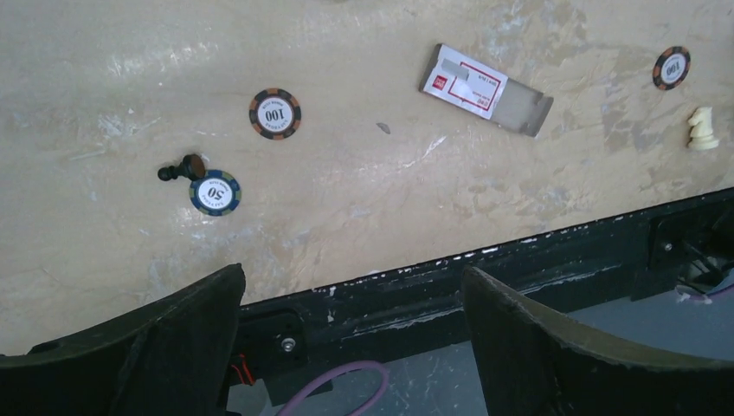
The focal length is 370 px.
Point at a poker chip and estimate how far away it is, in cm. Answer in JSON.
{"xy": [273, 106], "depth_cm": 29.0}
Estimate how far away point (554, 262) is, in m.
0.41
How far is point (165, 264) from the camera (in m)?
0.32
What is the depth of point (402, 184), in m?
0.34
